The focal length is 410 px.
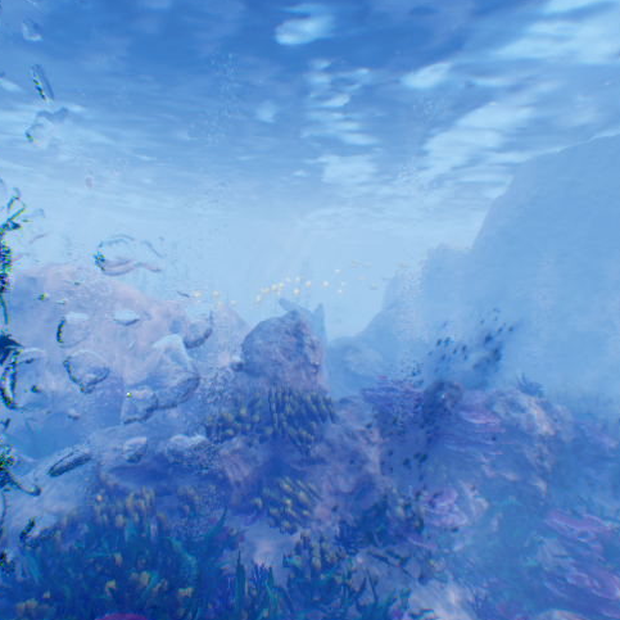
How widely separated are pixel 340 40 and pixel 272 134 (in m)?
8.42

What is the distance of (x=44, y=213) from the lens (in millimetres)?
53383

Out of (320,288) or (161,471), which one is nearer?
(161,471)

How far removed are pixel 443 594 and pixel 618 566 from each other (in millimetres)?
3276

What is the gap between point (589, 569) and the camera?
7.90m

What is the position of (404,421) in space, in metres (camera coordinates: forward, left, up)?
(9.98, -2.17, -2.60)

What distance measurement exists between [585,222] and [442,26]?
13748 millimetres

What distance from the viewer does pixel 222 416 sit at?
875 centimetres

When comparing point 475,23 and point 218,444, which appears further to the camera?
point 475,23

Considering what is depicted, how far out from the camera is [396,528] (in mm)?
8652

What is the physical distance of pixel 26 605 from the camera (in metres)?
5.36

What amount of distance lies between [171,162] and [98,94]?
978cm

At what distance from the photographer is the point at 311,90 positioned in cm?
1522

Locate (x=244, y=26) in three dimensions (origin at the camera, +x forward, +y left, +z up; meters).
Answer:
(11.32, 1.89, 8.06)

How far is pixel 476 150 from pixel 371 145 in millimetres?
5323

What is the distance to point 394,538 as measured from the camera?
27.1 ft

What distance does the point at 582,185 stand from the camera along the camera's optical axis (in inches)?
798

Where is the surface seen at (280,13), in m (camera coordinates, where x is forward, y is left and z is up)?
(10.77, 0.83, 7.95)

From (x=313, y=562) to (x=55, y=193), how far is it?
42532 mm

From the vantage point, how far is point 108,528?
7.43m

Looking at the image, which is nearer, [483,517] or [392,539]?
[392,539]

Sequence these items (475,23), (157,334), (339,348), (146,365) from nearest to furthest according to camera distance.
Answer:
(475,23)
(146,365)
(157,334)
(339,348)

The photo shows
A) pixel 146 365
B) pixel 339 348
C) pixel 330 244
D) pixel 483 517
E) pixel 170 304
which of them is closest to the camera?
pixel 483 517
